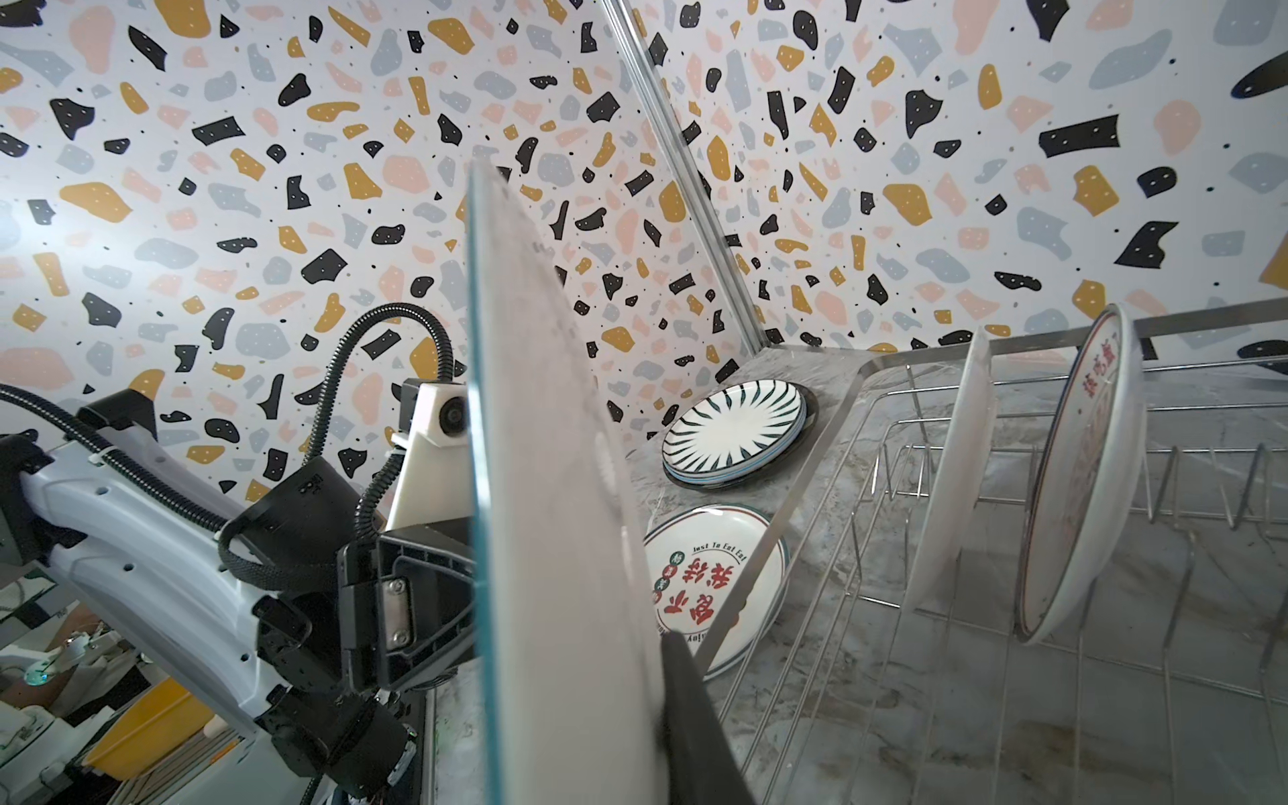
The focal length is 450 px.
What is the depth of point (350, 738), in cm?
41.6
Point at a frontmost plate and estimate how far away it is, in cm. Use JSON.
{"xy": [1066, 574], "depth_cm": 19.5}
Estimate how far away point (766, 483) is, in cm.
54.1
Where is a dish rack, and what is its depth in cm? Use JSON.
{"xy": [874, 702], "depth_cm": 30.0}
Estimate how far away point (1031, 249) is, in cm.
46.0
